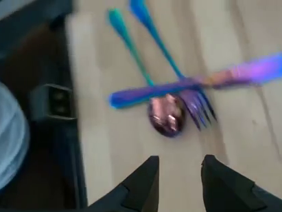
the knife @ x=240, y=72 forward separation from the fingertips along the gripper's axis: 0.14 metres
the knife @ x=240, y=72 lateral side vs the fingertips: right
